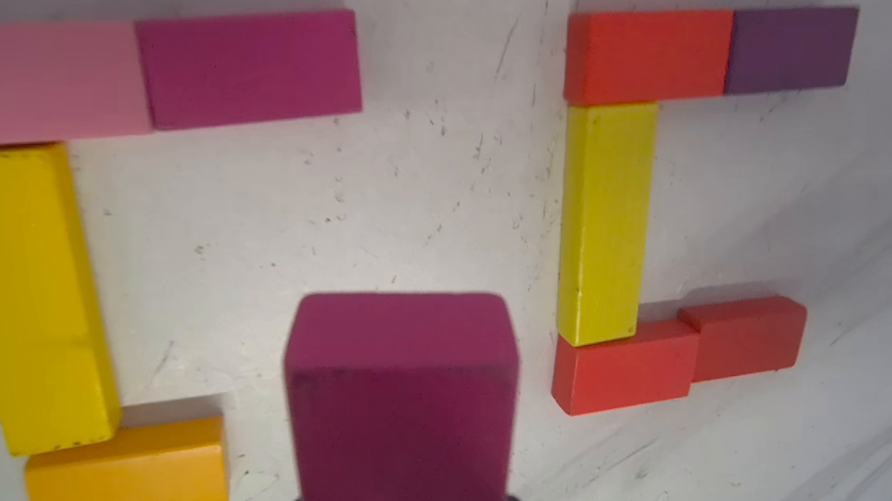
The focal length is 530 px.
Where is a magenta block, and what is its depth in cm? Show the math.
Position in the image: (398, 366)
Edges: (299, 474), (506, 474)
Size in the image = 506 − 299 = 207 px
Actual size ≈ 2.7 cm
Depth = focal length × actual size ÷ size in the image = 530 × 2.7 ÷ 207 = 6.9 cm
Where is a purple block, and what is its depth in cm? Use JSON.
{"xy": [789, 52], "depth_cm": 20.4}
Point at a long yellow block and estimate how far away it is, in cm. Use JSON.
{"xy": [7, 204], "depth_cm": 14.8}
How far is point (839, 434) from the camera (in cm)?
30.3
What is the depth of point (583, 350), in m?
0.216
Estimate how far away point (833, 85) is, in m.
0.214
